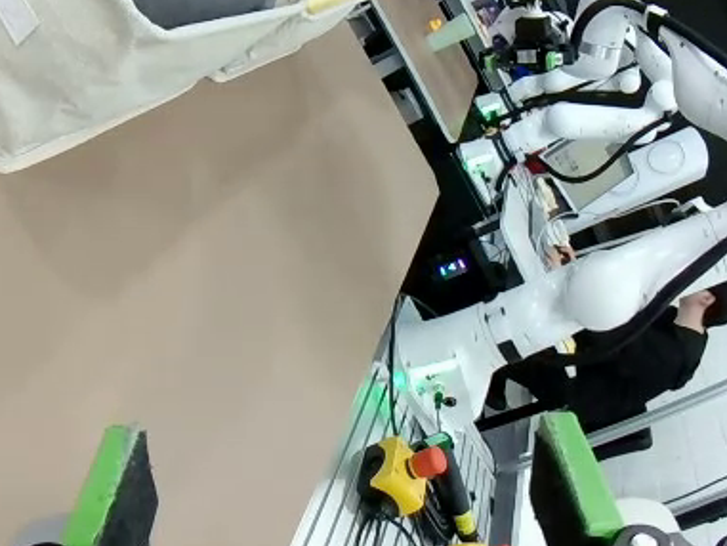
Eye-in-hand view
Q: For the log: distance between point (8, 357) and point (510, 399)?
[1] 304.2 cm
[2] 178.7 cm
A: [1]
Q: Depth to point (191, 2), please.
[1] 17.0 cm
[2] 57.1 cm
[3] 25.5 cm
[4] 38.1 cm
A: [4]
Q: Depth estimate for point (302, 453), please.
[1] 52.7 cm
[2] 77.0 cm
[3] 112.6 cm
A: [1]
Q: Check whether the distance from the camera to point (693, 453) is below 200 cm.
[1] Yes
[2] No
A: [2]
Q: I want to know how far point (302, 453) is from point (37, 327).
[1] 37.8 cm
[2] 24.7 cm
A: [2]
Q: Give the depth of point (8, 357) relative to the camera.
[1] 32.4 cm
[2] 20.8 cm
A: [1]
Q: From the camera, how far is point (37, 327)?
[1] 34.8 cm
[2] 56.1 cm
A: [1]
